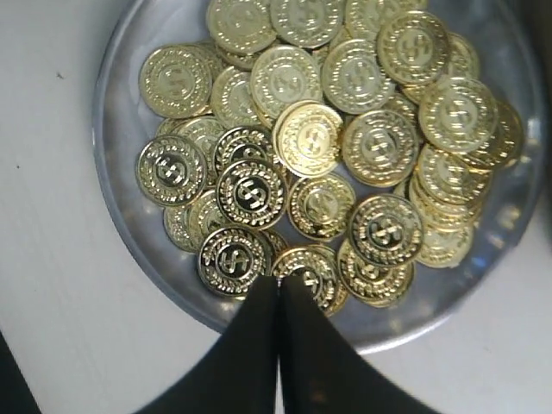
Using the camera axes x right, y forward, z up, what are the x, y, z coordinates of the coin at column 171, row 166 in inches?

(-1.9, 7.8, 0.4)

